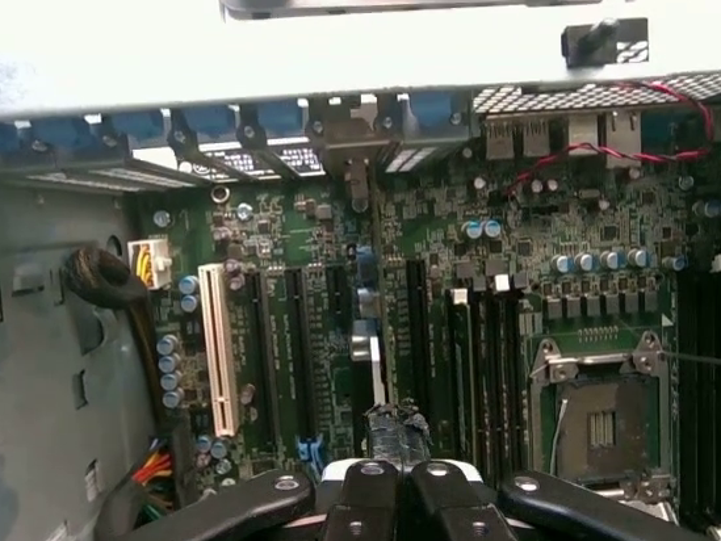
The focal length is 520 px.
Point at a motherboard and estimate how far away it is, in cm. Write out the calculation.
Position in the image: (493, 297)
Opposite edges: (159, 336), (700, 306)
Span in the image = √((700 − 159)² + (336 − 306)²) = 542 px
Actual span ≈ 28.5 cm
Depth = focal length × actual span / span in the image = 520 × 28.5 / 542 = 27.3 cm
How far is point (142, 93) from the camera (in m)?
0.111
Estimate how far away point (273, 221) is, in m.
0.262
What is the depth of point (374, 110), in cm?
15.3
